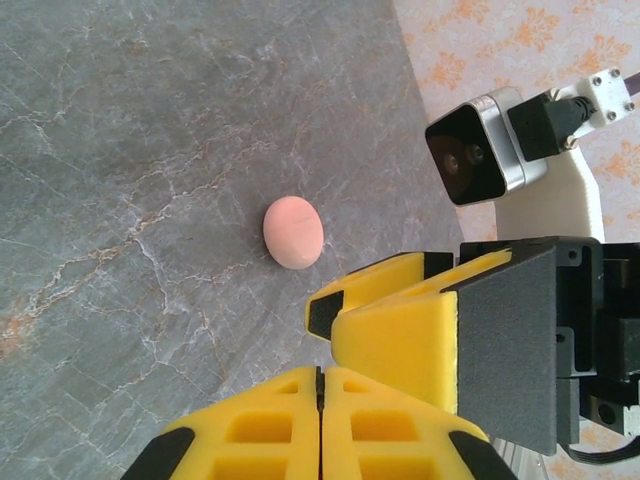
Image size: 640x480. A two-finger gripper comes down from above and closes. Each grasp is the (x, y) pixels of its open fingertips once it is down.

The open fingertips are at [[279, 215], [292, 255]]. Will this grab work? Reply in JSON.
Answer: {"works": false, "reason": "too_narrow"}

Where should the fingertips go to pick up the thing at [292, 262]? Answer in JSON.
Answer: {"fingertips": [[271, 185], [300, 284]]}

